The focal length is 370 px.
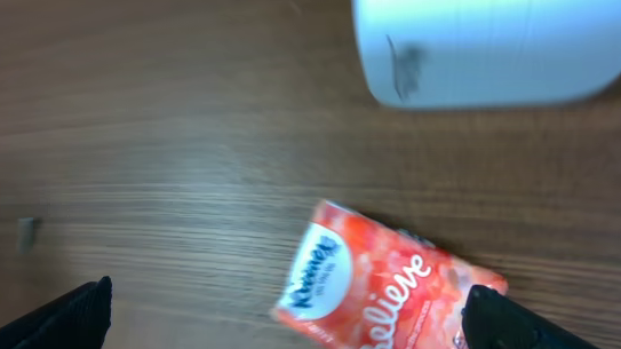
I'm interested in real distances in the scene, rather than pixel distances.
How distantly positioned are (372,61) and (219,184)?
108mm

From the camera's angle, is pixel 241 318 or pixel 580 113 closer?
pixel 580 113

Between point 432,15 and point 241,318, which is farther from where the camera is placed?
point 241,318

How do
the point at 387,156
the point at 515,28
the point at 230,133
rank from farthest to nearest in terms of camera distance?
1. the point at 230,133
2. the point at 387,156
3. the point at 515,28

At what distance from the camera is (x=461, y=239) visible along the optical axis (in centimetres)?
16.2

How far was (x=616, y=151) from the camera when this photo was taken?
0.15 metres

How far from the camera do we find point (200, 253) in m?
0.20

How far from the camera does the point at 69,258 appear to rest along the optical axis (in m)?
0.23

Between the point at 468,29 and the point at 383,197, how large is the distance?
80 mm

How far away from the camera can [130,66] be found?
244 mm

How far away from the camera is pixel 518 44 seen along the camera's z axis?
4.93 inches

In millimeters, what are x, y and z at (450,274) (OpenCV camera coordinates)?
(52, 37, 144)

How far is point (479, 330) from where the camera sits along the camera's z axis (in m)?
0.09

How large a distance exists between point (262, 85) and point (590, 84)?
148mm

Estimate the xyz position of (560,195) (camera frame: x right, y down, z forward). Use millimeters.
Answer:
(100, 8, 155)

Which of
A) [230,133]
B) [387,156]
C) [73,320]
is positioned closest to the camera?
[73,320]

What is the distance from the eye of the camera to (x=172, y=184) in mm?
214

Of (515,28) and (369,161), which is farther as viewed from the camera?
(369,161)

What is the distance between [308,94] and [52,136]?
0.20 metres

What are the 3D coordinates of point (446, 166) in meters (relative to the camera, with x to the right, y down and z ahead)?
(0.061, -0.004, 0.170)

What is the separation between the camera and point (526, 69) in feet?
0.45

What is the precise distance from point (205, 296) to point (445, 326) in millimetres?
118

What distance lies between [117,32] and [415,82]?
0.22 metres
